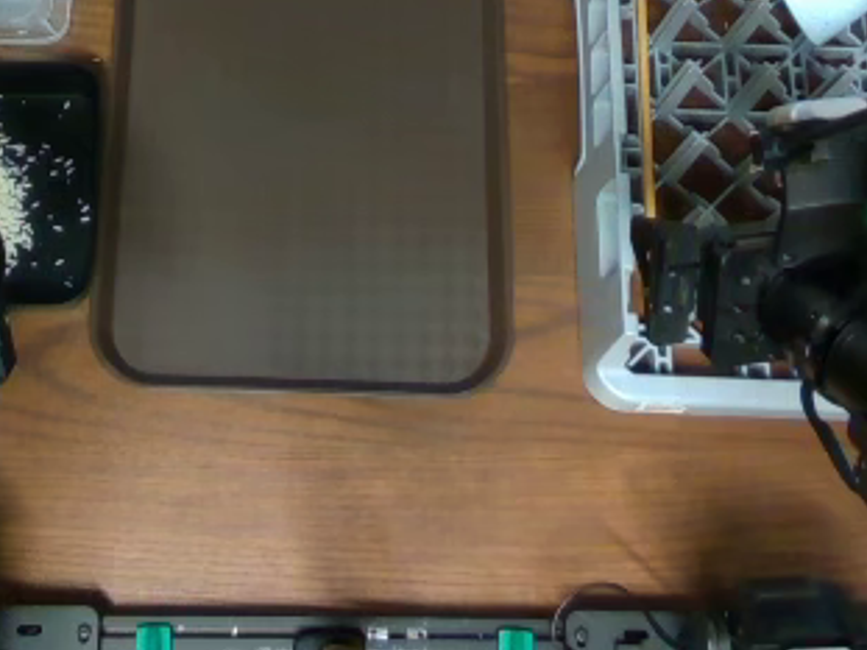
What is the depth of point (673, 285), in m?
0.64
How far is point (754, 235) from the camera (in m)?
0.63
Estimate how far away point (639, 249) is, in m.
0.70
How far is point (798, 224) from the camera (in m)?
0.72
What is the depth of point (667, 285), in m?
0.64
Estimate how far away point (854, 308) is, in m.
0.57
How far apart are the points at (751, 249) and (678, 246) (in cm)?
3.4
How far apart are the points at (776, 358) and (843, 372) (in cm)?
8.2
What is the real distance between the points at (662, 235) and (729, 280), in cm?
3.8
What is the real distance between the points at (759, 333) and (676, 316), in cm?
4.0
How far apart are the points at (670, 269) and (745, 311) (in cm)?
4.1
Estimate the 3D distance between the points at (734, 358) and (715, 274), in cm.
5.0
